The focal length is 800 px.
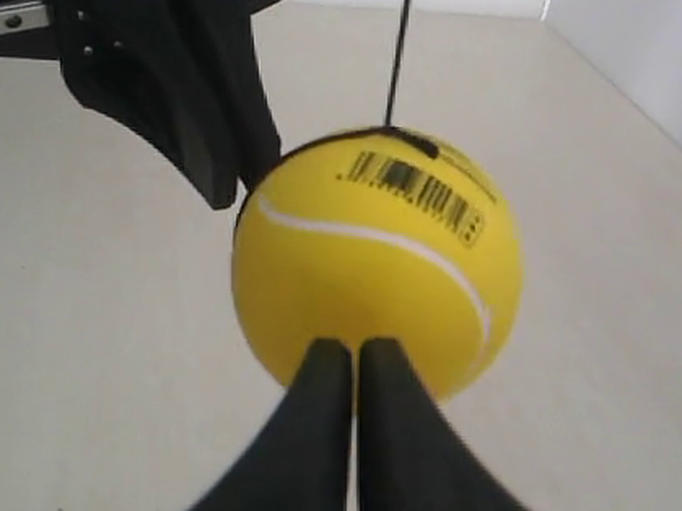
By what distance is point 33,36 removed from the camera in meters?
0.22

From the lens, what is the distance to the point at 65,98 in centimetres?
62.8

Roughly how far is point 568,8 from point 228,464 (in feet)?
2.33

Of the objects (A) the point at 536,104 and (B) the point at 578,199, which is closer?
(B) the point at 578,199

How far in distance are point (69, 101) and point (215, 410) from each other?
331 mm

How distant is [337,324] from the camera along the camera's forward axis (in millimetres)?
125

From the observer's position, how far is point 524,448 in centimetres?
41.1

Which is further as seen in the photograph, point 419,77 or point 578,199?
point 419,77

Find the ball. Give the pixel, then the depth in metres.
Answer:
[378, 270], 0.123 metres

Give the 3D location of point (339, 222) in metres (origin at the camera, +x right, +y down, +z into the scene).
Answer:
(0.000, -0.005, 0.123)

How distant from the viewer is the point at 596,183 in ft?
2.12

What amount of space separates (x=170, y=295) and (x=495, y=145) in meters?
0.33

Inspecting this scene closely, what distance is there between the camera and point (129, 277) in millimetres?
471

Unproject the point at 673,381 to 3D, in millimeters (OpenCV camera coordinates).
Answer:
(191, 72, 468)

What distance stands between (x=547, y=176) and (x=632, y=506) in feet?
1.02

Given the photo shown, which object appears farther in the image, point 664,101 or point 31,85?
point 664,101

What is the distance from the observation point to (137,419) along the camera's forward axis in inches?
15.44

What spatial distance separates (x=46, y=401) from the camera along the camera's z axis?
39.3 cm
